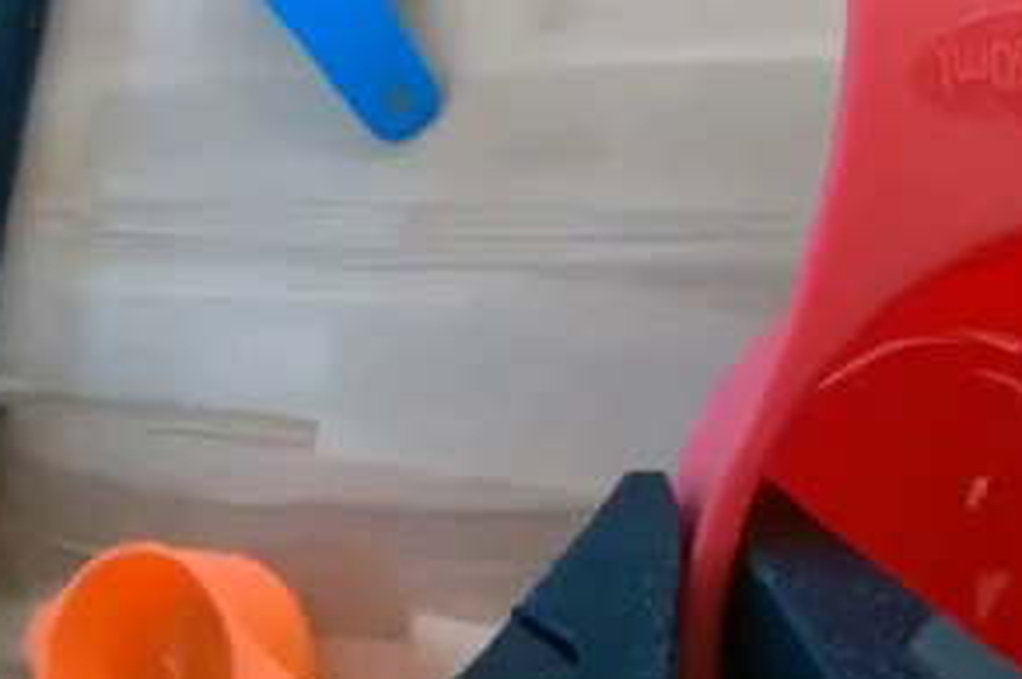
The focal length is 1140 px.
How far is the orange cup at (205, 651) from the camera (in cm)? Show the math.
Real size ≈ 8.8 cm
Edges: (33, 651), (313, 651)
Apparent size = 313 - 33 = 280 px
Distance = focal length × real size / apparent size = 1140 × 8.8 / 280 = 35.8 cm
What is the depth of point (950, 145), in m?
0.090
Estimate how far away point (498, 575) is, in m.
0.349
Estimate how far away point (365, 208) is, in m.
0.393
